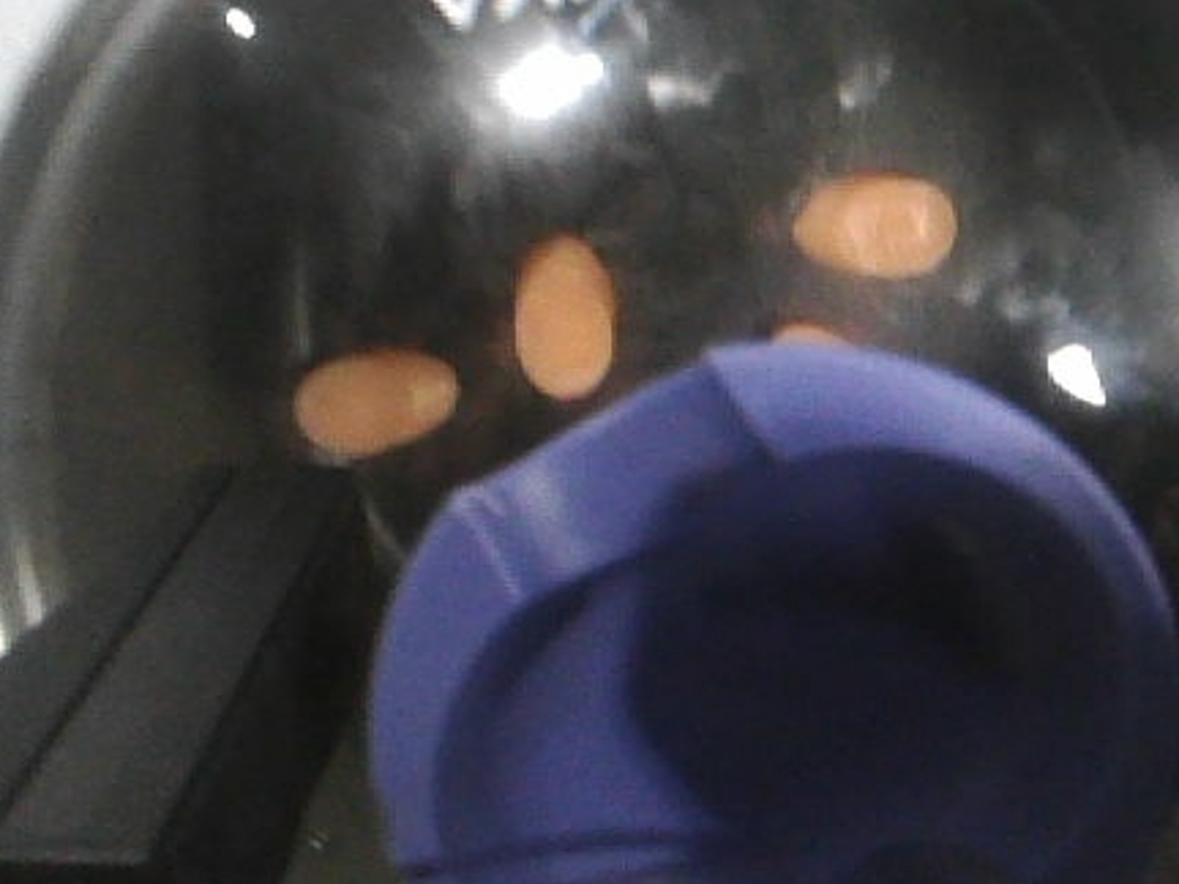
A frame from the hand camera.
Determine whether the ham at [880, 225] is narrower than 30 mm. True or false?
true
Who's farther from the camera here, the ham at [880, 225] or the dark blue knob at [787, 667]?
In this photo, of the ham at [880, 225] and the dark blue knob at [787, 667], the more distant one is the ham.
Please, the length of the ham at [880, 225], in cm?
The object referred to as the ham at [880, 225] is roughly 3 cm long.
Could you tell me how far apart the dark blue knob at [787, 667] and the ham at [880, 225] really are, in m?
The real-world distance between the dark blue knob at [787, 667] and the ham at [880, 225] is approximately 0.13 m.
